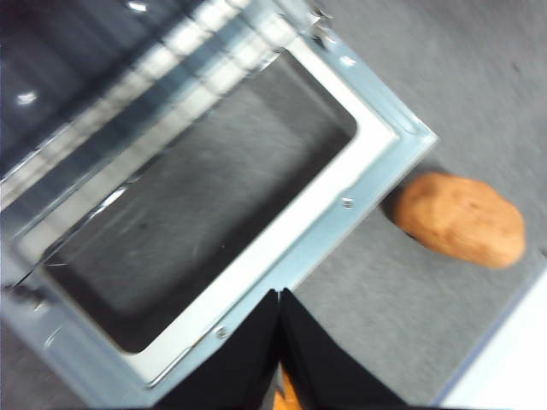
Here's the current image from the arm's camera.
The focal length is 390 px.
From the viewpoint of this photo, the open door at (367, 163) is 28.1 cm away.
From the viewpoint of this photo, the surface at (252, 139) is 31.5 cm away.
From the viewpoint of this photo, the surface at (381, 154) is 28.3 cm away.
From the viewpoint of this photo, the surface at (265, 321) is 9.8 cm away.
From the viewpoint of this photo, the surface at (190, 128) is 31.0 cm away.
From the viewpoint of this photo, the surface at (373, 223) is 32.2 cm away.
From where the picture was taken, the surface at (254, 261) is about 26.4 cm away.
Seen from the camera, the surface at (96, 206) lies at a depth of 29.4 cm.
